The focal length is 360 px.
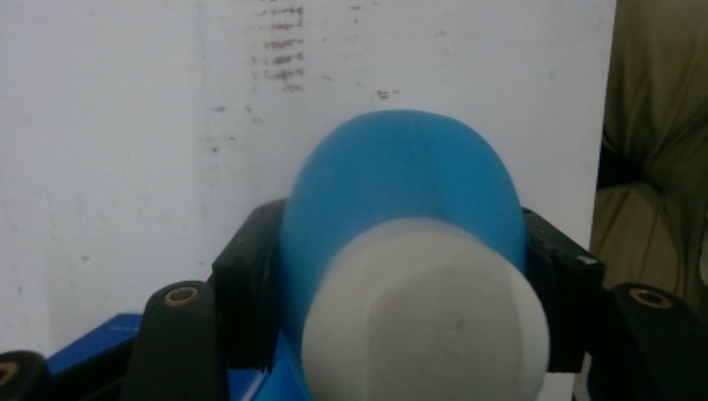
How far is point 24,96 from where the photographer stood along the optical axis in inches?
11.32

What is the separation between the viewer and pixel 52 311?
0.314m

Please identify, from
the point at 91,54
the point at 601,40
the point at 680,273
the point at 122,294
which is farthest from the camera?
the point at 680,273

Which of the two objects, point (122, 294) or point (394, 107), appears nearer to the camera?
point (394, 107)

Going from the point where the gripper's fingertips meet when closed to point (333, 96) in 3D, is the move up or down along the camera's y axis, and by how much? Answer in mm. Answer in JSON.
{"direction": "up", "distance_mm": 85}

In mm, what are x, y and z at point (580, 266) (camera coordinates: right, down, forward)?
(47, 14, 73)

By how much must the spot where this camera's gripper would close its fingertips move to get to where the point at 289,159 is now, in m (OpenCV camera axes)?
(-0.059, -0.038, 0.169)

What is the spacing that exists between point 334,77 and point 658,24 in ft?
1.129

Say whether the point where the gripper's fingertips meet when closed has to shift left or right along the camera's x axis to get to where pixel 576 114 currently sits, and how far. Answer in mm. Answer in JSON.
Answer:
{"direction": "right", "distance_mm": 154}

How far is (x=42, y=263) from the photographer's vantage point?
0.308m

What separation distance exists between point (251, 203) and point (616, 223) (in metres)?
0.410

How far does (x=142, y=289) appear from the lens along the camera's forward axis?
30.5 cm

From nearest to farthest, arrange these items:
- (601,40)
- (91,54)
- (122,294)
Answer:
(601,40) < (91,54) < (122,294)

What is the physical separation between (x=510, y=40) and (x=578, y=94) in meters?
0.064

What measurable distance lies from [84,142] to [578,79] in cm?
38.4

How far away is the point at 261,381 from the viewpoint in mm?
227

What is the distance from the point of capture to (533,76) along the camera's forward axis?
0.262 metres

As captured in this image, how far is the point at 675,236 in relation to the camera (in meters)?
0.388

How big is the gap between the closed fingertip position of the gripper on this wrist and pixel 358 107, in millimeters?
177

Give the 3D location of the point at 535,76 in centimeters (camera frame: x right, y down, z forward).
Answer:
(13.3, -9.0, 26.1)

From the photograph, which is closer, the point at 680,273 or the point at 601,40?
the point at 601,40

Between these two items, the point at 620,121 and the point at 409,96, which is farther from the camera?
the point at 620,121

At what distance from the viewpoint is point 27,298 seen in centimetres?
31.3

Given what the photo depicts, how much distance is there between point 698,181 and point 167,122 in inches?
20.45

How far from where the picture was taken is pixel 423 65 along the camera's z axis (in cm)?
26.5

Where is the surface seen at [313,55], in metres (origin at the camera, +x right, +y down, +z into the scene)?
(-0.029, -0.107, 0.269)

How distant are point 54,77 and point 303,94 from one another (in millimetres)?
200
